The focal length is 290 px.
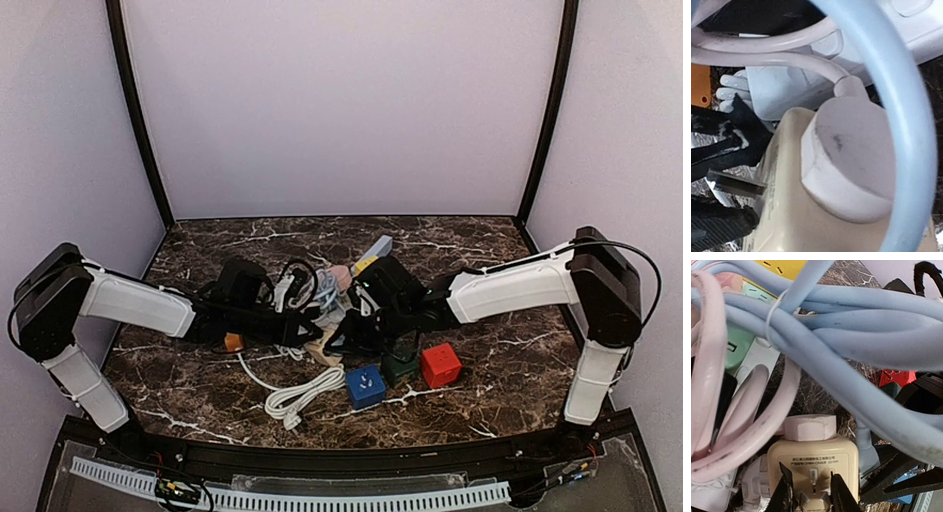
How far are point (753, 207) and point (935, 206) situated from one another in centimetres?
8.1

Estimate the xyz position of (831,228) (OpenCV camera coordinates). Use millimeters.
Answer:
(4, 27, 72)

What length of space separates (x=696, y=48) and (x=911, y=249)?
0.09 metres

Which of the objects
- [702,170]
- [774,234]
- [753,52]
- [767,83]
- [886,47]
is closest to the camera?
[886,47]

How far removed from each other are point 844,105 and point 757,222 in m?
0.05

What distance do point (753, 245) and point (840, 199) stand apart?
4.0cm

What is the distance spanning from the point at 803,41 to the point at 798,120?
0.100 feet

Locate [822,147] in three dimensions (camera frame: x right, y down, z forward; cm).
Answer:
(0.1, 0.5, 7.1)

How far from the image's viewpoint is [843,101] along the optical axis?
8.3 cm

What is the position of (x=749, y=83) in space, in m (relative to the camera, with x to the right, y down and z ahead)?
(-0.038, -0.025, 0.161)

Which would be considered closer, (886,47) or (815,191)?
(886,47)

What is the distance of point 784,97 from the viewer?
0.14 meters

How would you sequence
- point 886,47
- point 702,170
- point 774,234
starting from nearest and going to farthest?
point 886,47
point 774,234
point 702,170

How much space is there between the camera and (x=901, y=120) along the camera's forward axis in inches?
1.70

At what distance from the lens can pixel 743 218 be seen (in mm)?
89

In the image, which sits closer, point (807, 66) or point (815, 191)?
point (815, 191)

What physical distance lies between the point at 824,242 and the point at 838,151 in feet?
0.08

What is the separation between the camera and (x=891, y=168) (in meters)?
0.07

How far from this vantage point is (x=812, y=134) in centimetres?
7.5

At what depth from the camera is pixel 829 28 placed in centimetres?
10.0

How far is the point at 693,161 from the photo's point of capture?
0.13 meters

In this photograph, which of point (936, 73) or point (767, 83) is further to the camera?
point (767, 83)

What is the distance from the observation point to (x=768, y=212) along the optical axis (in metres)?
0.08
